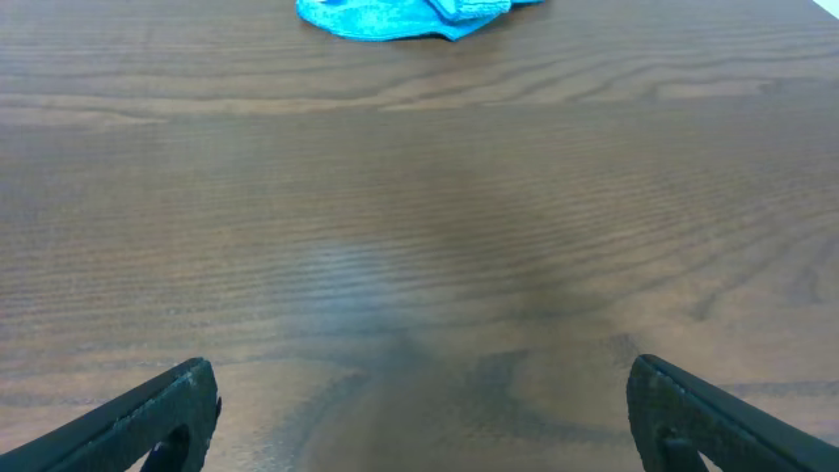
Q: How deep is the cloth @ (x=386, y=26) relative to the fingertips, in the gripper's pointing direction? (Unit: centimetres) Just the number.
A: 31
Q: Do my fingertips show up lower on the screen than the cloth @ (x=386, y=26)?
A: yes
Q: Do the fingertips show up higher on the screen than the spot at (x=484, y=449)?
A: yes
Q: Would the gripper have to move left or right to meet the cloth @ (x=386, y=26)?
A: left
